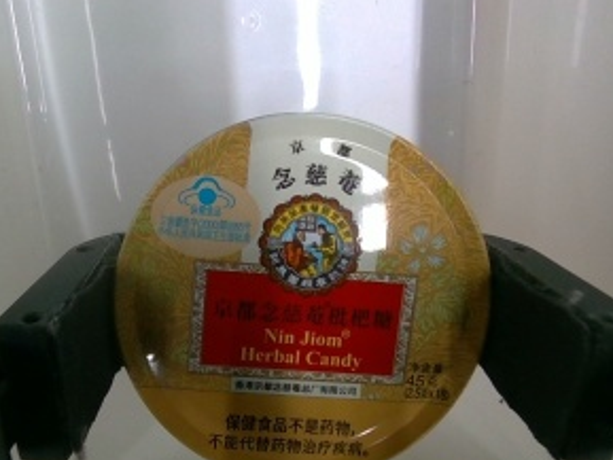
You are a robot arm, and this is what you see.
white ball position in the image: White ball not found
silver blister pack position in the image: Not found
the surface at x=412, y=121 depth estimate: 16.7cm
